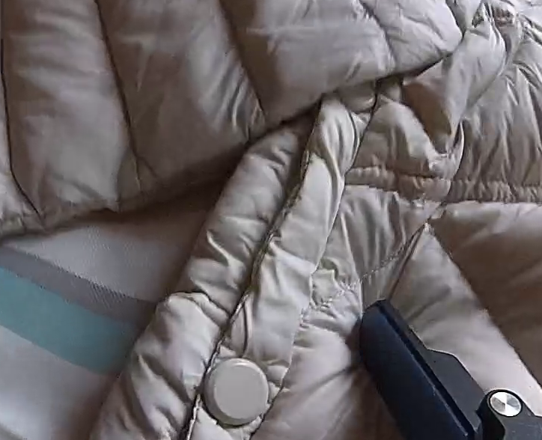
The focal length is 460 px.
### distance from the round pale snap button located at column 237, row 391 to the coat located at column 97, row 69? Tell me briefly.
Best guess: 11.0 cm.

### how far behind the round pale snap button located at column 237, row 391, depth-wise, is point column 393, row 287? Tell me briefly.
Close to 2.6 cm.

### Would you say point column 386, row 77 sits under 7.3 cm away from the camera? True or false?
False

### Tell me the distance from the viewpoint to the coat located at column 97, row 69. Answer in a sentence.
It's about 13.9 cm away.

### What distance is point column 2, row 327 from the camera at? Tell me briefly.
Close to 11.7 cm.

